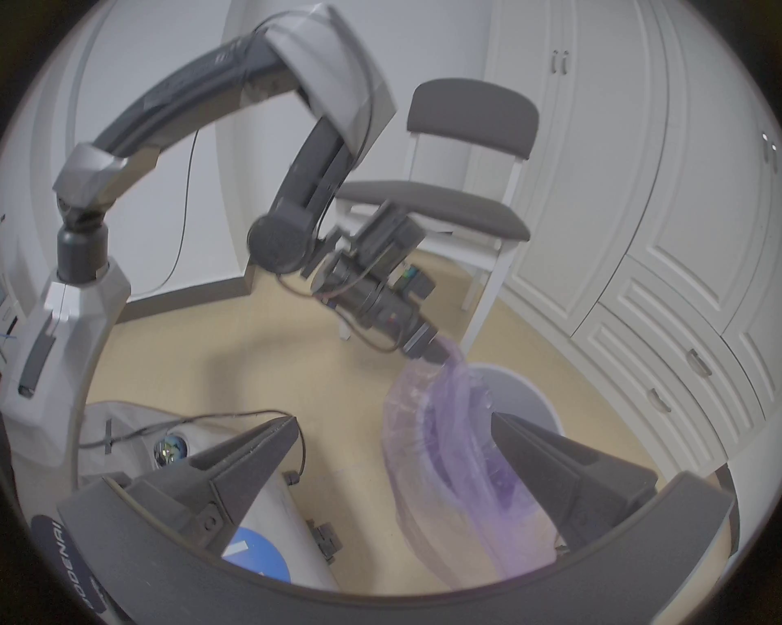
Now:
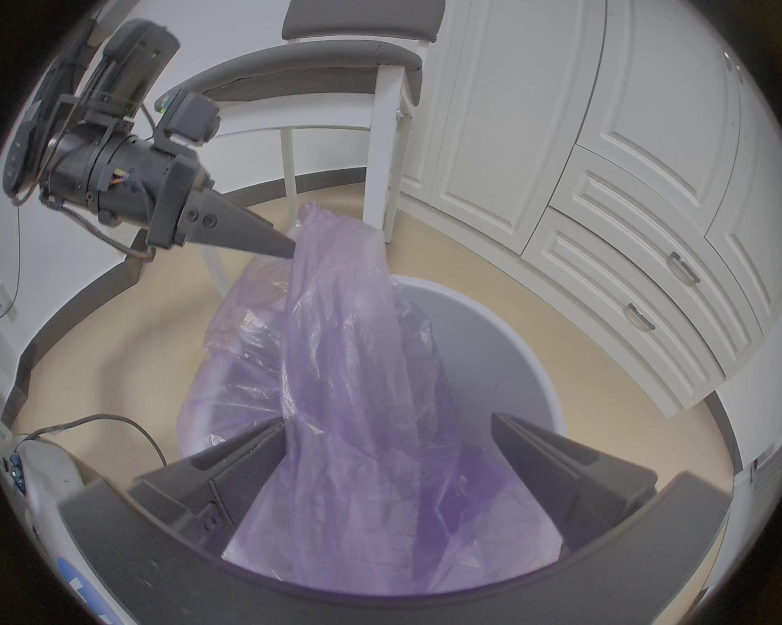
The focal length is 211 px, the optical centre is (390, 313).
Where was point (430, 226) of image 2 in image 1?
[499, 298]
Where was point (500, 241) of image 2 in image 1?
[555, 323]
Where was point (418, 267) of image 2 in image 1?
[487, 337]
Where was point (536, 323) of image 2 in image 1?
[573, 396]
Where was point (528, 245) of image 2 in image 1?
[577, 330]
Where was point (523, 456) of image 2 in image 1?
on the gripper
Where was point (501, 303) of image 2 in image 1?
[548, 376]
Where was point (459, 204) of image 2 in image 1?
[526, 286]
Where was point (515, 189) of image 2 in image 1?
[573, 283]
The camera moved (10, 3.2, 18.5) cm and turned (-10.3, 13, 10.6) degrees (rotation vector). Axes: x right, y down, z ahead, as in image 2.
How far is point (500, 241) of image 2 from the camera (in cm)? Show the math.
Match in image 1: (555, 323)
Lens distortion: too large to triangulate
Estimated depth ≈ 61.8 cm
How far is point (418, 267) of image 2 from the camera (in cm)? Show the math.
Match in image 1: (487, 337)
Lens distortion: small
Corrected for the turn = (487, 337) rotated by (10.3, -13, -10.6) degrees = (433, 286)
Shift in y = 286 - 267 = 19 px
Pixels from centre = 286 - 313 = -27 px
Depth = (focal length * move down - pixels from centre * move ahead) / shift = (211 * 3.2 - (-27) * 18.5) / 19 = (675.2 - (-499.5)) / 19 = 1174.7 / 19 = 61.8 cm
